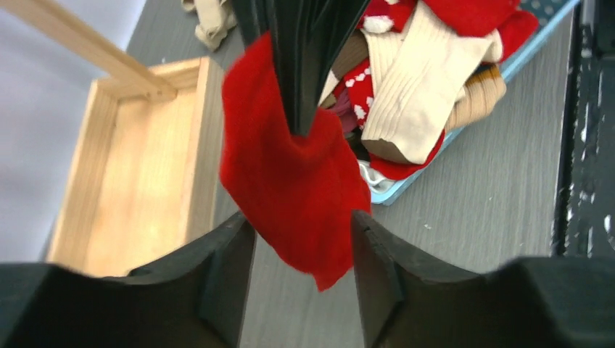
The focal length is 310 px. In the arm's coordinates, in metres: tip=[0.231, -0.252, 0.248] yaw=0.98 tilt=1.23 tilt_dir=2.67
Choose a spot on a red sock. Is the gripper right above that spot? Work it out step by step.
Red sock: pixel (291, 179)
Spot straight below the gripper: (302, 213)
Error right in the image ~ 0.007 m, after correcting for the viewing angle (in raw pixels, the point is left of the landing spot)
Error up in the image ~ 0.006 m
Image right, in the arm's axes = (cos(yaw), sin(yaw)) = (cos(0.98), sin(0.98)) = (0.557, 0.830)
Image up, in the arm's axes = (-sin(yaw), cos(yaw)) = (-0.830, 0.557)
Move = error right * image right + error up * image up = 0.007 * (0.557, 0.830) + 0.006 * (-0.830, 0.557) = (-0.001, 0.009) m
Goal = tip + move = (0.231, -0.252) + (-0.001, 0.009) = (0.230, -0.243) m
Distance to move = sqrt((-0.001)**2 + 0.009**2) = 0.009 m
Lined up (within 0.02 m)? 0.009 < 0.02, so yes
